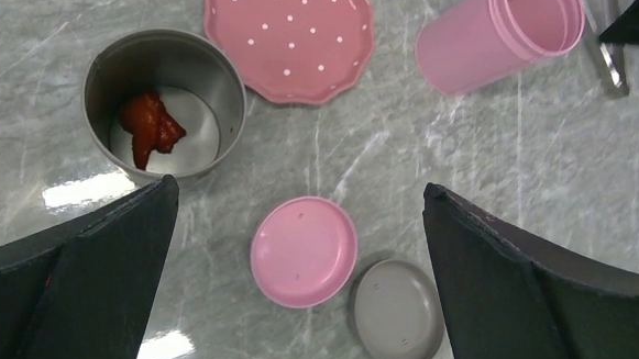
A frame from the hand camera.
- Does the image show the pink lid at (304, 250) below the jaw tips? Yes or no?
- Yes.
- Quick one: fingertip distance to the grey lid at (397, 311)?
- Roughly 15.1 in.
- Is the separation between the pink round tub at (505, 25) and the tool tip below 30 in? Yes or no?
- Yes.
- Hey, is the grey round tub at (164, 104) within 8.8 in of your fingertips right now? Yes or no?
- No.
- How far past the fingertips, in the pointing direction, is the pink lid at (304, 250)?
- Roughly 4.6 in.
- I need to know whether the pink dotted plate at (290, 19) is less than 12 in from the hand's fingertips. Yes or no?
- No.
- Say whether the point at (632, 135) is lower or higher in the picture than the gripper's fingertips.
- Higher.
